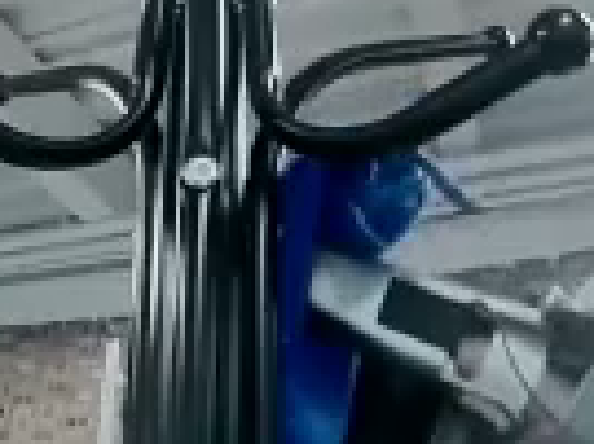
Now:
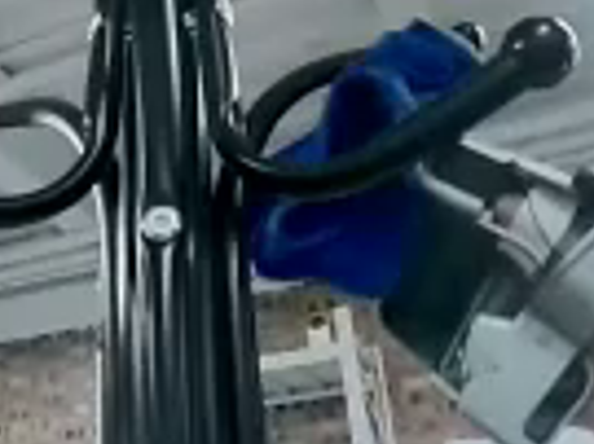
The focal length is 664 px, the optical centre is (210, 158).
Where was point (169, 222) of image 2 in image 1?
[209, 171]
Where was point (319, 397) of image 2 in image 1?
hidden
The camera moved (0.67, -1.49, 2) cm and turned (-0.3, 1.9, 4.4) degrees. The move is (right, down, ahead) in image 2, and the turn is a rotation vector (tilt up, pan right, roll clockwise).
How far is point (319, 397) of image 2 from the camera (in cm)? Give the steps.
Same point in image 1: hidden, so can't triangulate
Depth ~ 272.6 cm
